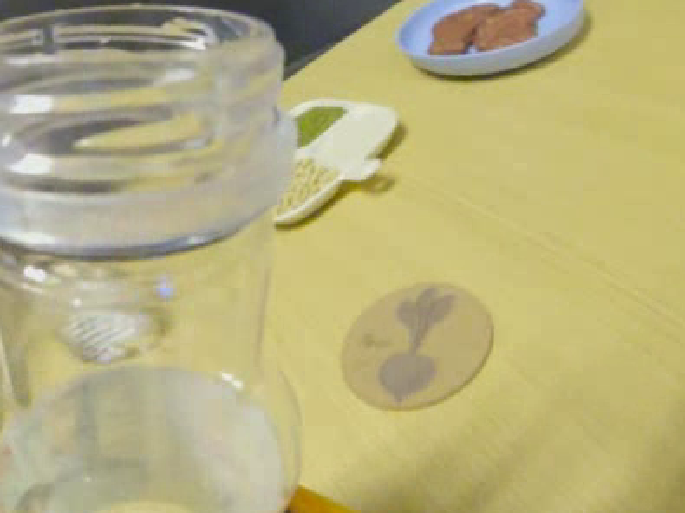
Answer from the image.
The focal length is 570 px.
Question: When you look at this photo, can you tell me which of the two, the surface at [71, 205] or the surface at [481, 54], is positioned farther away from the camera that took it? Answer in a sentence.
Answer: The surface at [481, 54] is deeper.

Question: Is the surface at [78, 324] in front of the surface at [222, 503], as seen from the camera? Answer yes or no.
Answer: yes

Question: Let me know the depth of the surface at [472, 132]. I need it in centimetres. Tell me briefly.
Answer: 43.3 centimetres, roughly.

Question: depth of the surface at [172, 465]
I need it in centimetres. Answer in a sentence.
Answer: It's roughly 8.8 centimetres from the lens.

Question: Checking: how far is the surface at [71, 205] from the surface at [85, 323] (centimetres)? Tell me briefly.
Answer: approx 2.1 centimetres

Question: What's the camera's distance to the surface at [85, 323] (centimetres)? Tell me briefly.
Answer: 7.1 centimetres or so.

